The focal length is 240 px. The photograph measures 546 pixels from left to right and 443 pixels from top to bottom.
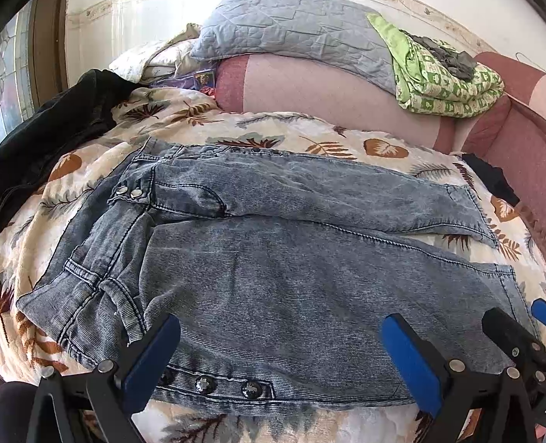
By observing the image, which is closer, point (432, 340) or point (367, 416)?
point (367, 416)

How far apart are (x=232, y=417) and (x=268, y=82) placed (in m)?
0.70

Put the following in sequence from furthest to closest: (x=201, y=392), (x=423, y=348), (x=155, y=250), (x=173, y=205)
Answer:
1. (x=173, y=205)
2. (x=155, y=250)
3. (x=201, y=392)
4. (x=423, y=348)

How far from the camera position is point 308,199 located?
0.843ft

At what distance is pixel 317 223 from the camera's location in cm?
26.9

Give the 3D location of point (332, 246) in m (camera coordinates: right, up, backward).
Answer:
(0.063, -0.027, -0.246)

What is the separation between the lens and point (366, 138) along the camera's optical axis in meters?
0.54

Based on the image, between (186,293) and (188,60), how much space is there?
68.1 centimetres

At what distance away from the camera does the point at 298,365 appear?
5.69 inches

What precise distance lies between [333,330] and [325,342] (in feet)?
0.04

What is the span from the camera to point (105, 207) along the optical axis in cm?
24.4

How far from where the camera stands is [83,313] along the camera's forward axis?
13.5cm

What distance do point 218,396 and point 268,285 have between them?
102 millimetres

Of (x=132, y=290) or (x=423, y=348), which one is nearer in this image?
(x=423, y=348)

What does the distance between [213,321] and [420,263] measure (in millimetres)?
233

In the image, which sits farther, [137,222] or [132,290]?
[137,222]

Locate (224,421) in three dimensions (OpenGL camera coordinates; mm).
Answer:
(-36, -138, -119)

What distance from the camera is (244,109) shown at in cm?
62.9

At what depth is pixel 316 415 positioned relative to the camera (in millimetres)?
126

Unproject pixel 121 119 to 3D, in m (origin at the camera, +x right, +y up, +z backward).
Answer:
(-0.402, 0.284, -0.497)

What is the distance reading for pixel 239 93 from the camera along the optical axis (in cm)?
60.6

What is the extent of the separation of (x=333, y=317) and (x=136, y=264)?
0.572 ft

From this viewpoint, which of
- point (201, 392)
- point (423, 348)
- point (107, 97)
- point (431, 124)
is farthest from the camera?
point (431, 124)
